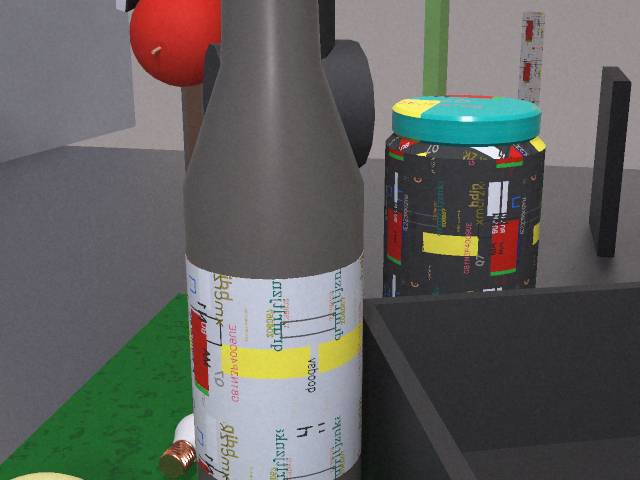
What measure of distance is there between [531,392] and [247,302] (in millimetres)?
165

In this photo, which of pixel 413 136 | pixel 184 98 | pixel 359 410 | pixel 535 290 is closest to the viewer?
pixel 359 410

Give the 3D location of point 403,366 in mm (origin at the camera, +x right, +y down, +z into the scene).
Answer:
(29, 44, 307)

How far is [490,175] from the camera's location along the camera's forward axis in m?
0.436

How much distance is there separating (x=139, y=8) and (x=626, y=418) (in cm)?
43.1

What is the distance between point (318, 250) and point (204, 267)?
37mm

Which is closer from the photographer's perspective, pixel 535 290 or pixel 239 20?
pixel 239 20

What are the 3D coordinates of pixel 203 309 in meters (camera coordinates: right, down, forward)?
(-0.038, 0.022, 0.287)

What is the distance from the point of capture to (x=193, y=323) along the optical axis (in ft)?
0.971

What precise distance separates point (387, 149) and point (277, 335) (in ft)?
0.685

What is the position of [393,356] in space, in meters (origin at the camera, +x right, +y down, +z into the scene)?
(0.026, 0.041, 0.314)

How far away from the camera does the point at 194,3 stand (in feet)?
2.053

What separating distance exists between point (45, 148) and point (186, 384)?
5.000 metres

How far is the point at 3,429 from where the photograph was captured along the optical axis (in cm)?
209.5

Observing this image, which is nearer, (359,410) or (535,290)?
(359,410)

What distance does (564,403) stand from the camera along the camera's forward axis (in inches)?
15.37

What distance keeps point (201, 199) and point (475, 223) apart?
203 millimetres

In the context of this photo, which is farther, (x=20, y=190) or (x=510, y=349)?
(x=20, y=190)

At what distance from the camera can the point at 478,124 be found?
16.99 inches

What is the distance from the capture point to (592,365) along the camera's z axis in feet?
1.270

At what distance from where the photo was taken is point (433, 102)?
476 millimetres

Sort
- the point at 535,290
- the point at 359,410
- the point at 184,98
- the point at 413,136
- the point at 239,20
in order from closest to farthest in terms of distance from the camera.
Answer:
the point at 239,20
the point at 359,410
the point at 535,290
the point at 413,136
the point at 184,98

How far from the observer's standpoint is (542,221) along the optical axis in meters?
3.736
